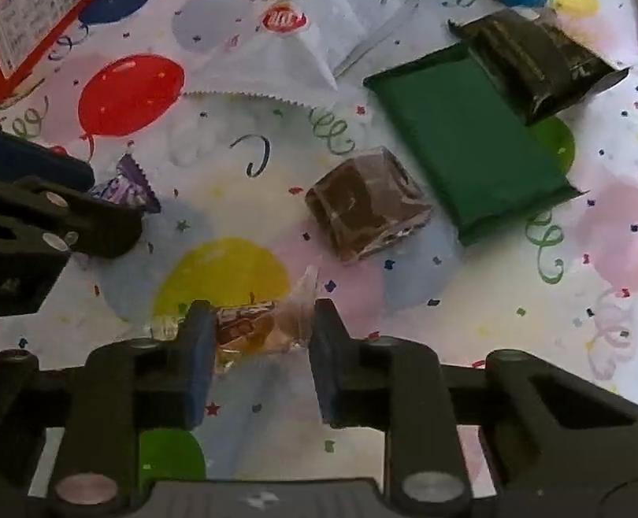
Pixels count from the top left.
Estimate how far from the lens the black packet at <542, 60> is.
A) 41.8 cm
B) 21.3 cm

B

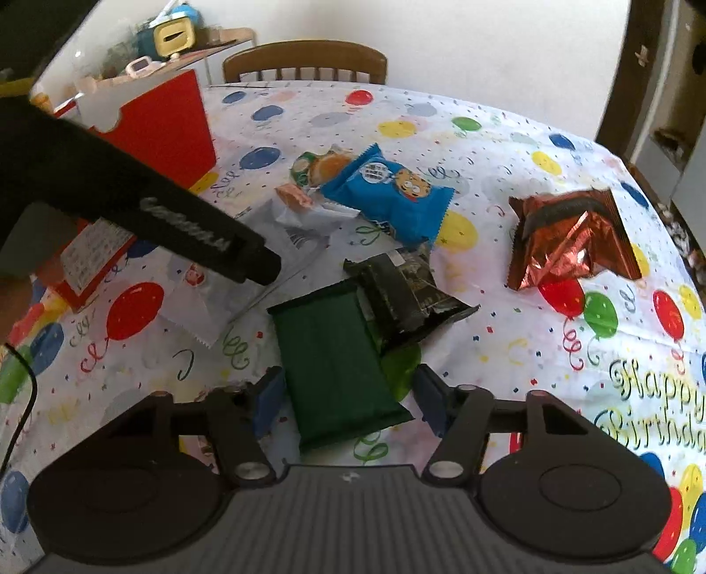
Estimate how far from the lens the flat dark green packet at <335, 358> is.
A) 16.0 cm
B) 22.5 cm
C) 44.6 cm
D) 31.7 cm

A

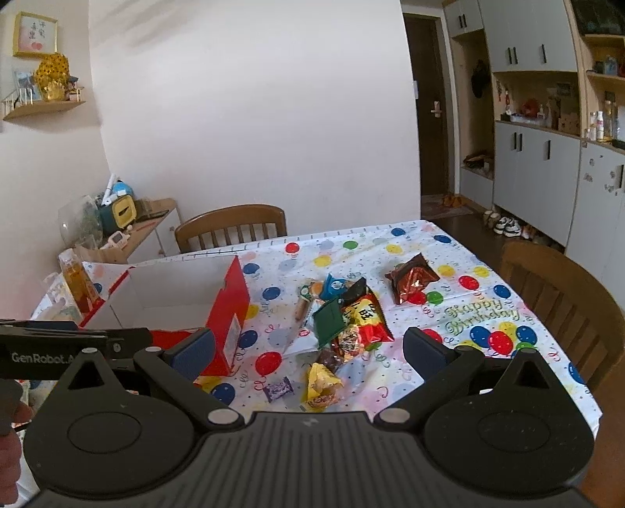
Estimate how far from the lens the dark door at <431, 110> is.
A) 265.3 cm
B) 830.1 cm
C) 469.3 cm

A

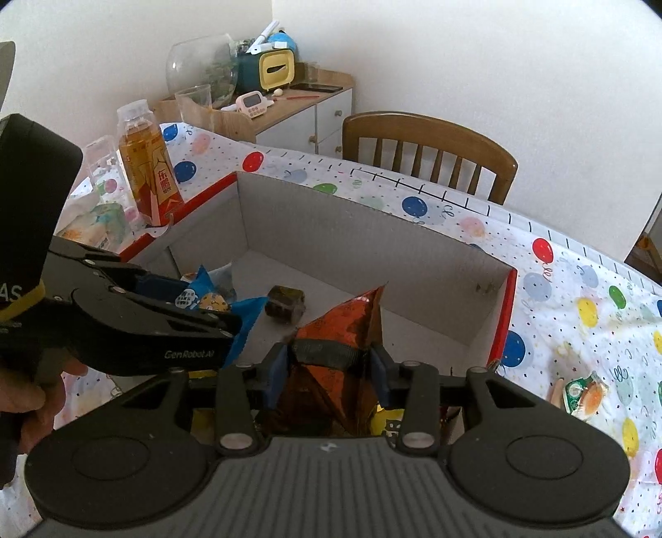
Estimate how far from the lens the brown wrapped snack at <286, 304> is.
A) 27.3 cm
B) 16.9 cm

A

